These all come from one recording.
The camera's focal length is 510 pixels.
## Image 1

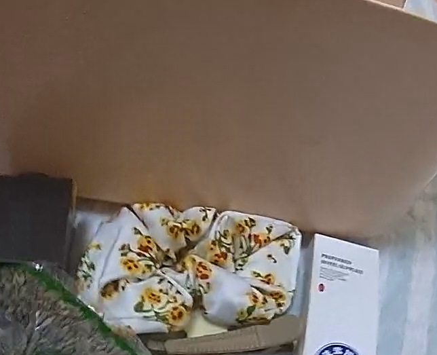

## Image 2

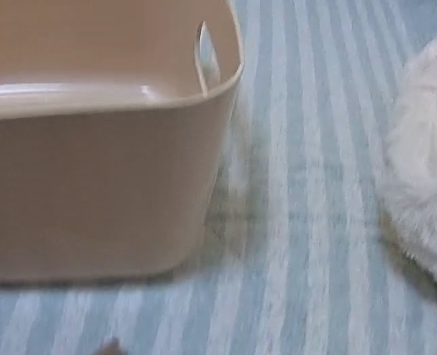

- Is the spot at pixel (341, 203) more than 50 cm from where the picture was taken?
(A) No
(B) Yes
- (A) No
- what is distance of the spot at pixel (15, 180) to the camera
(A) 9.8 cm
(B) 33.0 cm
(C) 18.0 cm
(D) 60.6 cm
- (C) 18.0 cm
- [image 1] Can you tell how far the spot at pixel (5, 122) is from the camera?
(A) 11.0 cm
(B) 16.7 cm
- (B) 16.7 cm
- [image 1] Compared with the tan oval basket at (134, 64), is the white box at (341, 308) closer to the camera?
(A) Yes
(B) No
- (B) No
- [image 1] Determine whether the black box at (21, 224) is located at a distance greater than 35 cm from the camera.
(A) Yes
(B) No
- (B) No
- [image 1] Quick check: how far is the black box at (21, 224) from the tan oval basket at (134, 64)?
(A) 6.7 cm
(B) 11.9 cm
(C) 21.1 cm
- (A) 6.7 cm
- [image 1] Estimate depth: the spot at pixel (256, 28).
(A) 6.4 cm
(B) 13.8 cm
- (B) 13.8 cm
